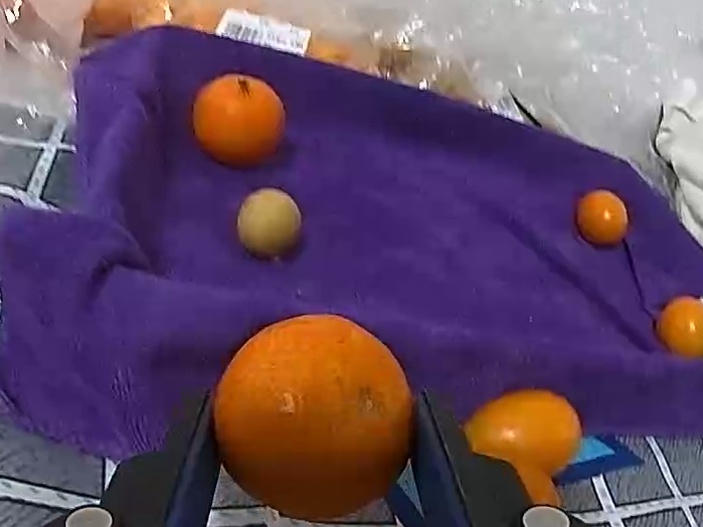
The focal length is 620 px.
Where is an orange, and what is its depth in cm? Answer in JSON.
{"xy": [311, 400], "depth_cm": 10.5}
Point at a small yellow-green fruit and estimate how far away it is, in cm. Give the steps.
Location: (266, 223)
Endpoints: (260, 256), (277, 189)
Apparent size = sqrt((277 - 260)^2 + (256 - 189)^2) = 69 px
True size ≈ 2.6 cm
Distance from the camera = focal length * true size / apparent size = 620 * 2.6 / 69 = 23.4 cm
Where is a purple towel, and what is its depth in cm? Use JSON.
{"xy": [438, 232], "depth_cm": 29.6}
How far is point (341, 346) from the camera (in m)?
0.114
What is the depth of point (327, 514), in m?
0.109
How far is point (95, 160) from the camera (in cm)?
21.1
